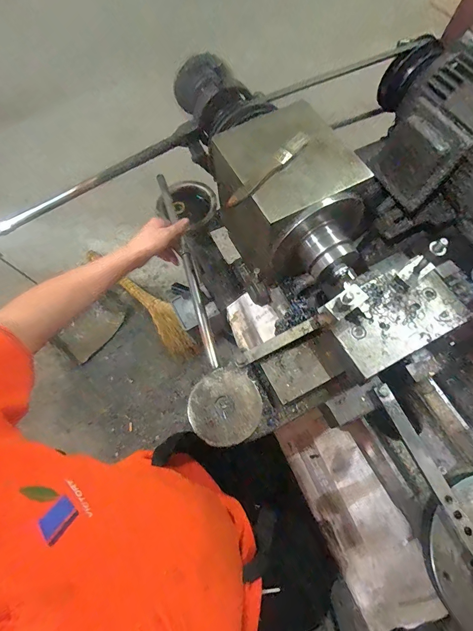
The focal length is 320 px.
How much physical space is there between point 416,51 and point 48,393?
157.2cm

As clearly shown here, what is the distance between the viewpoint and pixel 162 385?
1373mm

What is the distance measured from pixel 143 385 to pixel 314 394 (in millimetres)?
1073

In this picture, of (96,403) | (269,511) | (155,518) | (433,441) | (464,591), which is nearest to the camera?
(155,518)

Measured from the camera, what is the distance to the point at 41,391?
134.6cm

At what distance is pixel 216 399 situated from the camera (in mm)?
441

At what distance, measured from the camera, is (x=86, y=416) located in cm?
132.5

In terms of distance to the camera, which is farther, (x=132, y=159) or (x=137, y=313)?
(x=137, y=313)

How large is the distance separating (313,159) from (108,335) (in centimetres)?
126.9

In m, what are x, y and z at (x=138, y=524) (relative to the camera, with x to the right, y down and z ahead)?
(-0.081, 0.174, 0.267)

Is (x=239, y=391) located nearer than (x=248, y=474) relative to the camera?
Yes

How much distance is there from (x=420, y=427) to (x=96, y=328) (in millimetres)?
1344

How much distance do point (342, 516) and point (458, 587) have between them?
16.8cm

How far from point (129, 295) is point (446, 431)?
135.0 cm

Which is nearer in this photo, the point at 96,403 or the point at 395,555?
the point at 395,555

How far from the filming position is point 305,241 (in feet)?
1.450

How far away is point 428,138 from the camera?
0.505 meters

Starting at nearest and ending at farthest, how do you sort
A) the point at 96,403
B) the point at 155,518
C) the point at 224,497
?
the point at 155,518, the point at 224,497, the point at 96,403

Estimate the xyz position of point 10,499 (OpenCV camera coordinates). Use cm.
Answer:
(-14.7, 12.0, 21.0)

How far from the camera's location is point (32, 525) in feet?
0.669

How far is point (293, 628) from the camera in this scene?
1.709ft

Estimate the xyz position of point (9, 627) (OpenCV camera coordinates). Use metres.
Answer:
(-0.096, 0.132, 0.136)

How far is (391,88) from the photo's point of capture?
0.618m
